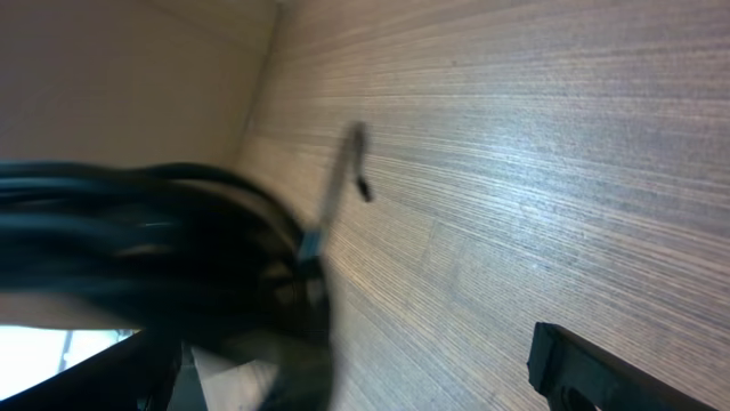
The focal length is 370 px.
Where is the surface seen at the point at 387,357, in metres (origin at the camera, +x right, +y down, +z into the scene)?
(0.024, 0.141, 0.339)

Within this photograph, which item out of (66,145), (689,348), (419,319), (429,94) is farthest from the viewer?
(66,145)

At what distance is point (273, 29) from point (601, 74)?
0.711 metres

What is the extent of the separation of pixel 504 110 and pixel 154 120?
687 millimetres

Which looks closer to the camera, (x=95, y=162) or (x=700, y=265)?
(x=700, y=265)

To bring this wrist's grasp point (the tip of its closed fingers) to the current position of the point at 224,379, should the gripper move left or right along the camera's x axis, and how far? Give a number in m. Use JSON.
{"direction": "left", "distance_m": 0.242}

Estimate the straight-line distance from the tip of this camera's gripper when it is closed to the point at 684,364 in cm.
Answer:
18.3

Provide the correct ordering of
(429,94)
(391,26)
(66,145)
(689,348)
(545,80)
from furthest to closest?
(66,145) > (391,26) > (429,94) > (545,80) > (689,348)

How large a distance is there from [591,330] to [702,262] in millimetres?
65

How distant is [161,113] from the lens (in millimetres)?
729

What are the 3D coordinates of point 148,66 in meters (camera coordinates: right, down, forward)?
(-0.405, -0.263, 0.699)

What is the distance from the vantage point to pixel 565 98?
0.249 m

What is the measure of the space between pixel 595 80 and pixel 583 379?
22.3 centimetres

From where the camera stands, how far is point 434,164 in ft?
1.104

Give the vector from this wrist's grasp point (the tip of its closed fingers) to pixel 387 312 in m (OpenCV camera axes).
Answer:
(0.025, 0.067, 0.255)

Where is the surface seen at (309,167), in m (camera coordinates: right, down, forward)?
(-0.074, -0.054, 0.531)

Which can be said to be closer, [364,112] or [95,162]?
[364,112]

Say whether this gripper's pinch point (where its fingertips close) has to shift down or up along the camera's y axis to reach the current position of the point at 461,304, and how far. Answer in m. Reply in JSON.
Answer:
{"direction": "down", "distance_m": 0.042}

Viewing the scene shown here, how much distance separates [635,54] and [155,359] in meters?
0.281

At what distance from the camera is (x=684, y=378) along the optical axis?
17.7cm

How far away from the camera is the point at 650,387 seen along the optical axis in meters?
0.062

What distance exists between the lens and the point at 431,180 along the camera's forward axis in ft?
1.097

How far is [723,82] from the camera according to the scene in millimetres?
185

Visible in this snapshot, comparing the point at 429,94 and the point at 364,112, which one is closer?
the point at 429,94

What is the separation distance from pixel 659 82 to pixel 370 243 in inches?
10.48

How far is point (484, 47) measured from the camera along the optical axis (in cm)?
31.4

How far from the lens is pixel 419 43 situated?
38.6 cm
